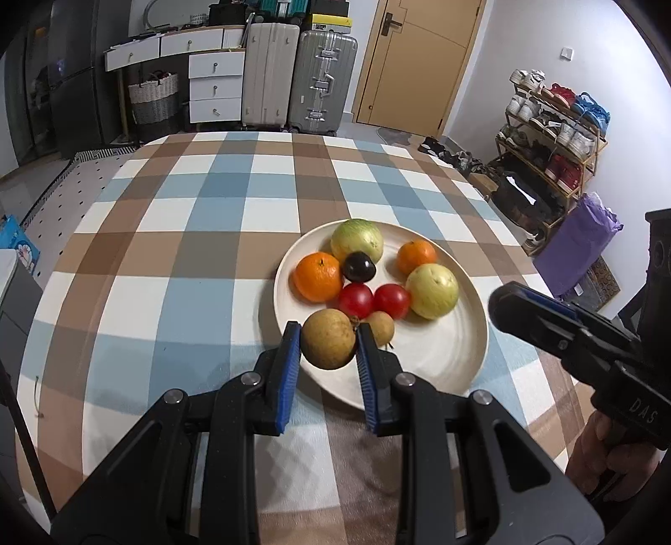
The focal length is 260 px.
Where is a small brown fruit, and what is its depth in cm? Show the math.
Location: (381, 327)
Endpoints: (372, 313), (390, 341)
Size in pixels = √((390 - 372)² + (341 - 313)²) = 33 px
Real size ≈ 2.6 cm
Distance from the camera = focal length × real size / size in pixels = 260 × 2.6 / 33 = 20.5 cm
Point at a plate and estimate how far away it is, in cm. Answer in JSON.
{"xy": [453, 360], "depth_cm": 20.1}
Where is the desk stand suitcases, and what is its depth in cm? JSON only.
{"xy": [297, 79], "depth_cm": 128.3}
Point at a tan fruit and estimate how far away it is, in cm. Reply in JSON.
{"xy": [328, 338], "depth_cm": 10.8}
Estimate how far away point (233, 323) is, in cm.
19.7
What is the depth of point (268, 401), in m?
0.072
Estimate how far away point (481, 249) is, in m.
0.337
